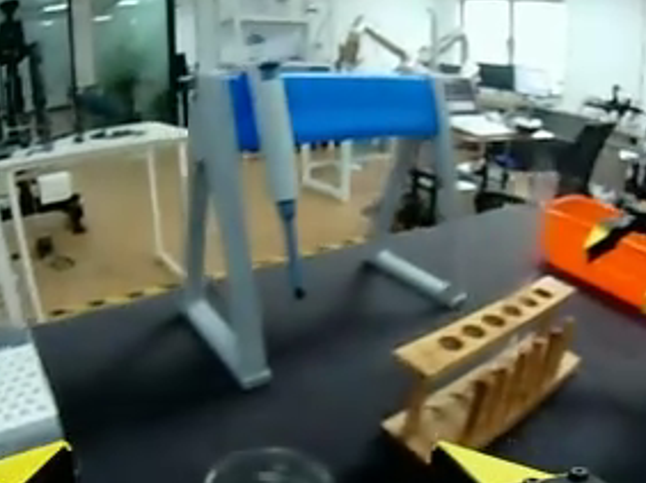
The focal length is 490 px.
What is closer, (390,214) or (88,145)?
(390,214)

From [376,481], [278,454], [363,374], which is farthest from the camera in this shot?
[363,374]

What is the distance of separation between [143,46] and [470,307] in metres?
5.943

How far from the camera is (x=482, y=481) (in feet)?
0.259

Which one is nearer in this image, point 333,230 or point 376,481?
point 376,481

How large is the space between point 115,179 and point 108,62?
218.0 cm

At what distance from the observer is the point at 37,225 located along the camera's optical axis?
295.7cm

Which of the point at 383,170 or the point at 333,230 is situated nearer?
the point at 333,230

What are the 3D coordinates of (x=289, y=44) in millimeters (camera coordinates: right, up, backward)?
(-306, 2144, -4989)

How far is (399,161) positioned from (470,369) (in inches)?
10.90

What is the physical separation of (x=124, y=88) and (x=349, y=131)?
19.149 ft

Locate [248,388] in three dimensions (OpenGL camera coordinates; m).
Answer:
(-0.065, -0.132, -0.420)

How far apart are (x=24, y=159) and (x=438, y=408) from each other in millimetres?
1678

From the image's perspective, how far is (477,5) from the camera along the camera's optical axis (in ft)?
19.475

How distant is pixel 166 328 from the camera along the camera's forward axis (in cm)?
50.5

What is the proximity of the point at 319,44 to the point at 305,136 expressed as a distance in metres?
5.205

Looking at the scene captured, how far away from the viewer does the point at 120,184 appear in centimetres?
390.2

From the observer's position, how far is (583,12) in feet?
15.330

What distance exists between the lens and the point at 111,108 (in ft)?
17.803

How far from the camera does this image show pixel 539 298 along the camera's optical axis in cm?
43.5

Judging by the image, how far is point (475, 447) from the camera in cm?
34.9

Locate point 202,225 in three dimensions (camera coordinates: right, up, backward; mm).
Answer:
(-119, 17, -477)

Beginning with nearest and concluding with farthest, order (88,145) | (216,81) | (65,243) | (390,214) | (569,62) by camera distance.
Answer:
(216,81) < (390,214) < (88,145) < (65,243) < (569,62)
